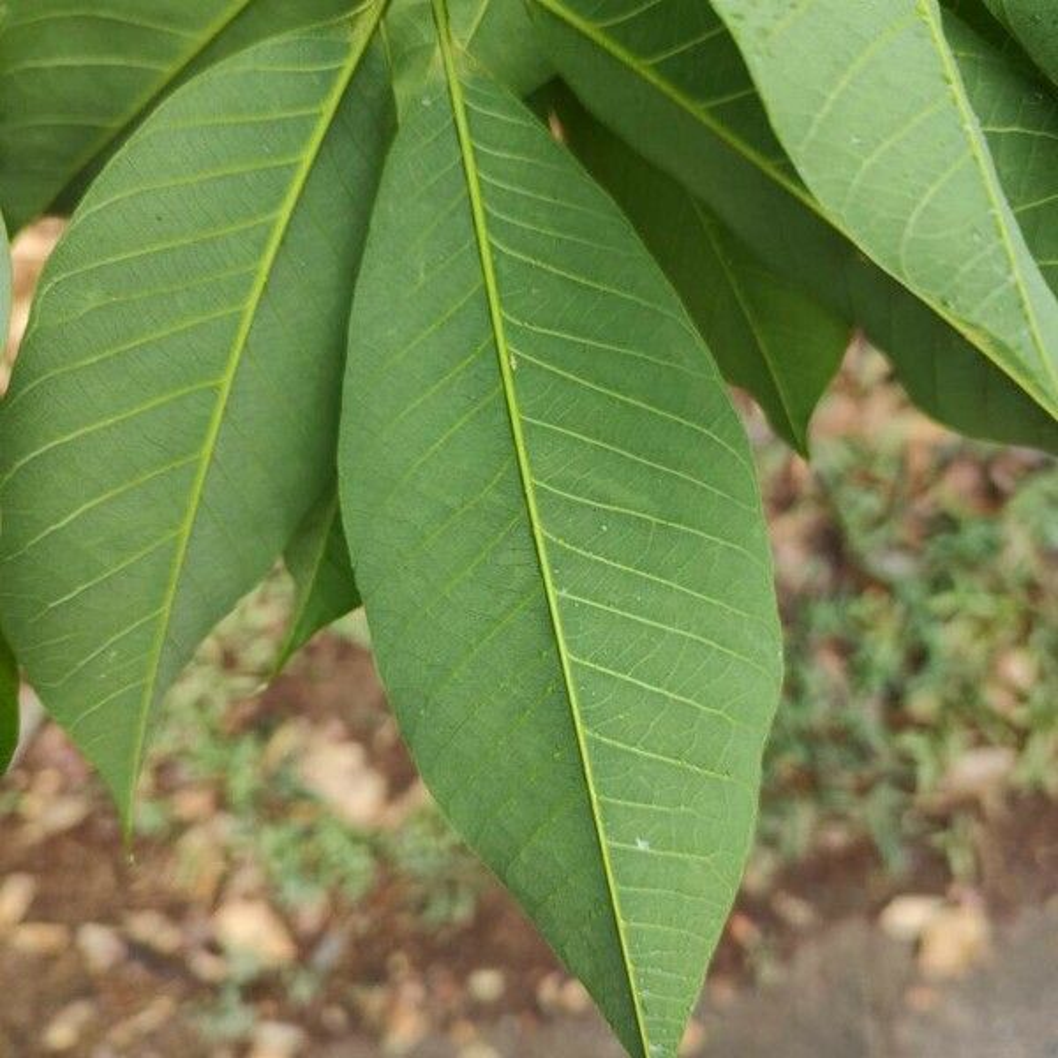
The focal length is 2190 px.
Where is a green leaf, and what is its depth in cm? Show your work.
Location: (720, 284)
Opposite edges: (561, 97), (819, 397)
Size in pixels = sqrt((819 - 561)**2 + (397 - 97)**2) = 396 px
Real size ~ 7.9 cm
Depth = focal length * real size / size in pixels = 2190 * 7.9 / 396 = 43.7 cm
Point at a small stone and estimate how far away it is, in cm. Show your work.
Location: (254, 933)
Opposite edges: (219, 910), (295, 958)
Size in pixels = sqrt((295 - 219)**2 + (958 - 910)**2) = 90 px
Real size ~ 4.0 cm
Depth = focal length * real size / size in pixels = 2190 * 4.0 / 90 = 97.3 cm
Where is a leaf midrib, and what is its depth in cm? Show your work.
Location: (235, 360)
Opposite edges: (129, 826), (376, 0)
Size in pixels = sqrt((376 - 129)**2 + (826 - 0)**2) = 862 px
Real size ~ 15.1 cm
Depth = focal length * real size / size in pixels = 2190 * 15.1 / 862 = 38.4 cm
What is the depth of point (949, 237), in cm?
31.1
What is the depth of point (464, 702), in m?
0.37
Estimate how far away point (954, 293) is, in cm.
31.1
